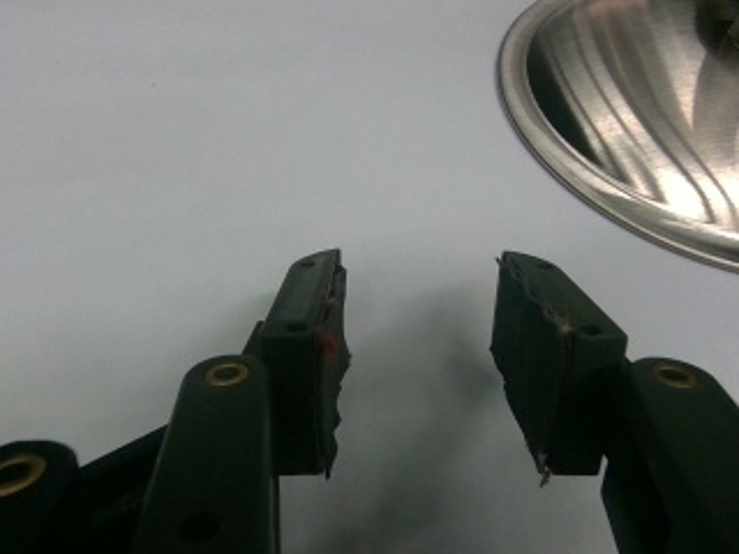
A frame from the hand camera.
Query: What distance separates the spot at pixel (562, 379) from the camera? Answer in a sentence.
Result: The camera sees the spot at pixel (562, 379) at a depth of 6.6 cm.
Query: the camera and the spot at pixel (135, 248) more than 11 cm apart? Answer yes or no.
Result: yes
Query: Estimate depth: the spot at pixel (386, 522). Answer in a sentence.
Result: From the viewpoint of this photo, the spot at pixel (386, 522) is 9.6 cm away.
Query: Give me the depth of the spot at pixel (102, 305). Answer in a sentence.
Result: The range from the camera to the spot at pixel (102, 305) is 12.3 cm.
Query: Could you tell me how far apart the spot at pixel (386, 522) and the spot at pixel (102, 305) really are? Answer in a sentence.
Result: In the real scene, the spot at pixel (386, 522) and the spot at pixel (102, 305) are separated by 8.4 cm, point to point.
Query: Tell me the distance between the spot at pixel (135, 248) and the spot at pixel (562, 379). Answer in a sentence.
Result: A straight line from the spot at pixel (135, 248) to the spot at pixel (562, 379) would be 11.1 cm long.
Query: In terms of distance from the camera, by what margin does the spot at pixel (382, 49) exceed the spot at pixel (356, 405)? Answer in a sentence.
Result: The distance from the camera to the spot at pixel (382, 49) exceeds that to the spot at pixel (356, 405) by 7.0 cm.
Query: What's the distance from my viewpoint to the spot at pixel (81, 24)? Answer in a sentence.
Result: In camera coordinates, the spot at pixel (81, 24) has a depth of 18.7 cm.
